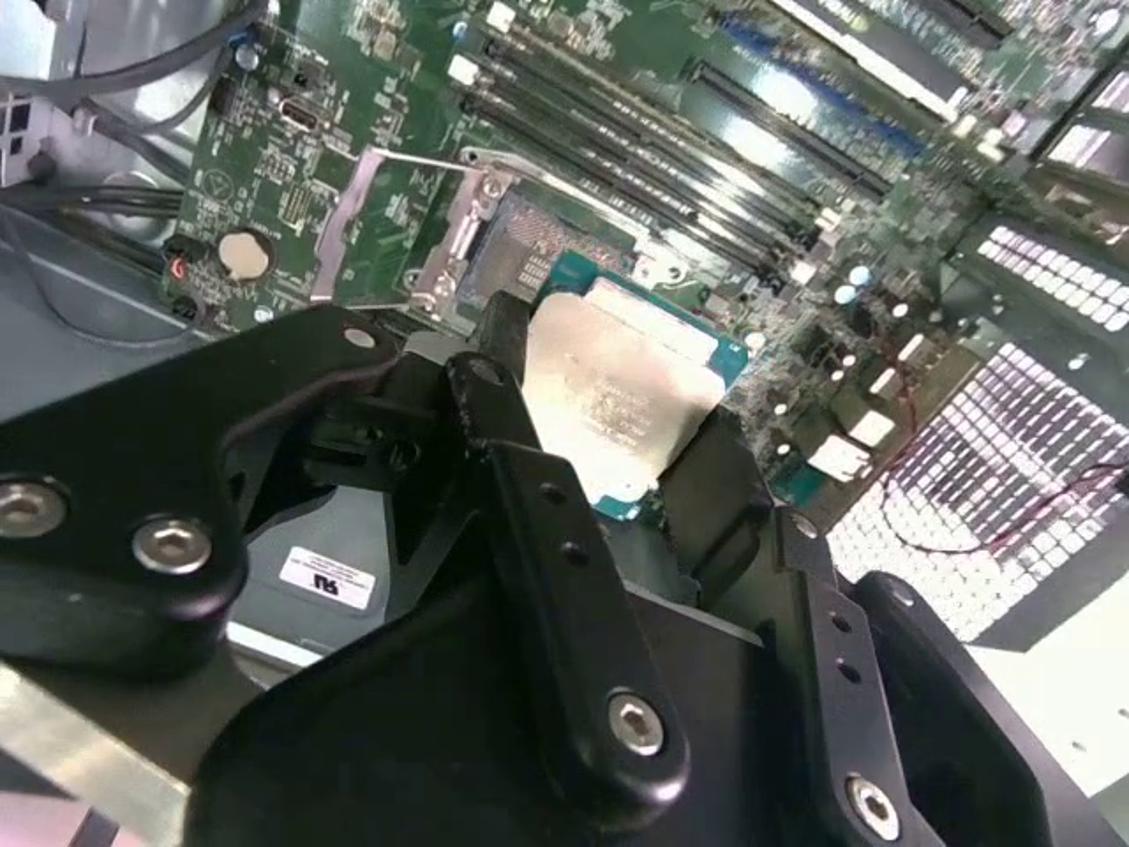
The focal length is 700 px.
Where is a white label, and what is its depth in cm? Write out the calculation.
Location: (307, 569)
Opposite edges: (286, 562), (369, 594)
Span in the image = sqrt((369 - 286)**2 + (594 - 562)**2) = 89 px
Physical span ~ 2.9 cm
Distance from the camera = focal length * physical span / span in the image = 700 * 2.9 / 89 = 22.8 cm
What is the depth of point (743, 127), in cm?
26.4
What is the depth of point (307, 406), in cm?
9.0
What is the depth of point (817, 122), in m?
0.264
